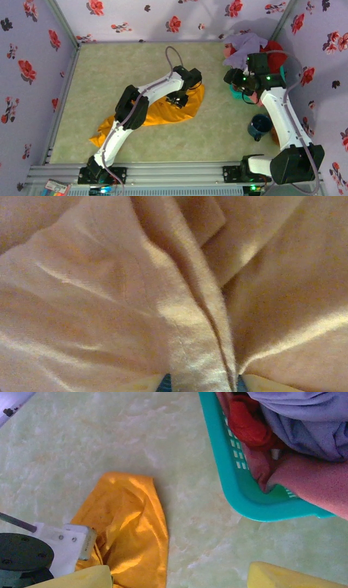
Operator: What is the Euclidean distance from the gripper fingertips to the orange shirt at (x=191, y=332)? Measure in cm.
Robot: 2
